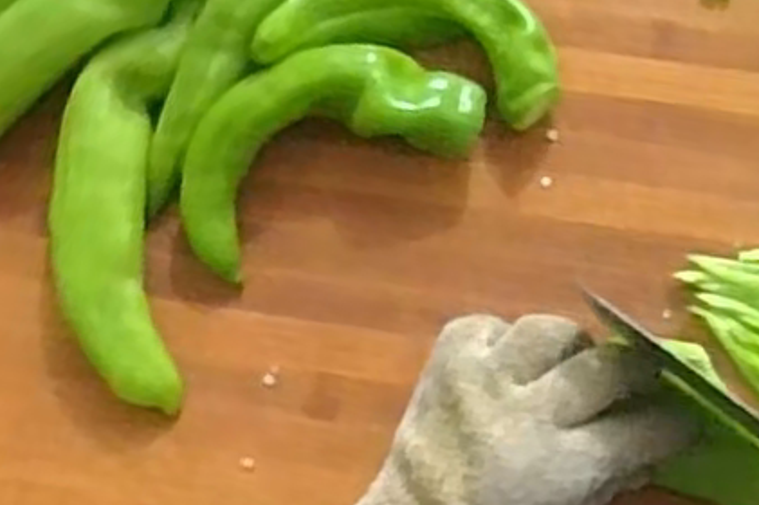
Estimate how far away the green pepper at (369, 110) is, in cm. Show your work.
Edge pixels: (187, 242), (478, 84)
Physical size: about 15.3 cm
Size in pixels = sqrt((478 - 187)^2 + (242 - 84)^2) = 331 px
Focal length: about 1180 px
Distance = focal length * physical size / size in pixels = 1180 * 15.3 / 331 = 54.5 cm
